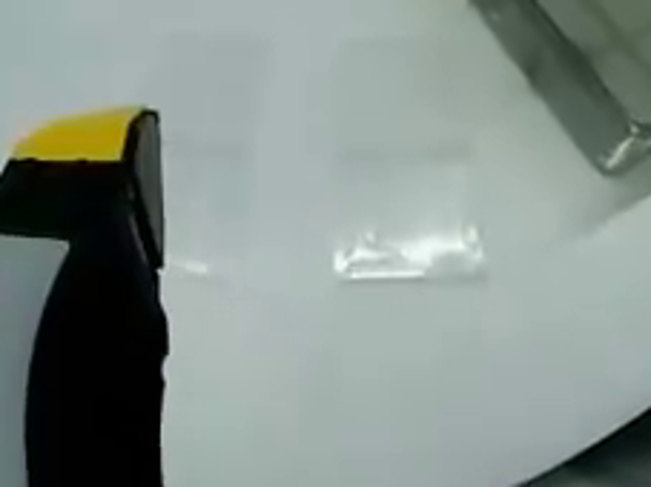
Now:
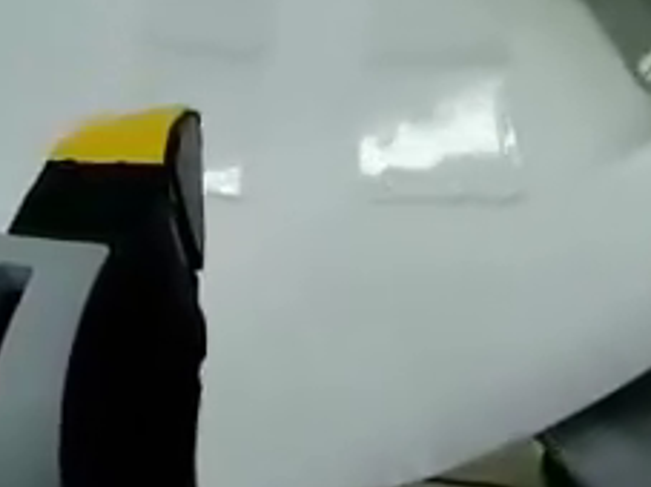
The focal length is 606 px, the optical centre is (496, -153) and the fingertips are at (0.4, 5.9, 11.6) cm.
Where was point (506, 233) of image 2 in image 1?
[470, 312]
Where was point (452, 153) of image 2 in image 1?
[419, 244]
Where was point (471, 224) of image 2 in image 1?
[438, 306]
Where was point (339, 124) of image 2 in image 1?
[310, 223]
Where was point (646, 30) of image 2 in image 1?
[596, 120]
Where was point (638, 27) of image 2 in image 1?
[589, 118]
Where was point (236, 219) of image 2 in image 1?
[210, 302]
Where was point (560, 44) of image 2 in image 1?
[518, 137]
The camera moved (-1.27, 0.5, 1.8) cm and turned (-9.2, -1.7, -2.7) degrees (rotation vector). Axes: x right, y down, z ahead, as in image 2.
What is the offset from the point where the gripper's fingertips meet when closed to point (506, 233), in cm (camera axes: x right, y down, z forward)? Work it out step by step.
Match in image 1: (470, 312)
Lens distortion: too large to triangulate
Depth by eye ≈ 16.0 cm
Right of the camera ≈ 0.3 cm
Down from the camera ≈ 12.0 cm
From the fingertips = (right, down, depth) − fingertips = (0.3, 12.0, 16.0) − (0.4, 5.9, 11.6) = (-0.1, 6.1, 4.4) cm
Between the fingers? no
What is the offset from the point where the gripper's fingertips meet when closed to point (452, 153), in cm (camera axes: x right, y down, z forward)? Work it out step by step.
Match in image 1: (419, 244)
Lens distortion: too large to triangulate
Depth by eye ≈ 17.8 cm
Right of the camera ≈ -1.4 cm
Down from the camera ≈ 9.9 cm
From the fingertips = (right, down, depth) − fingertips = (-1.4, 9.9, 17.8) − (0.4, 5.9, 11.6) = (-1.8, 4.0, 6.2) cm
Between the fingers? no
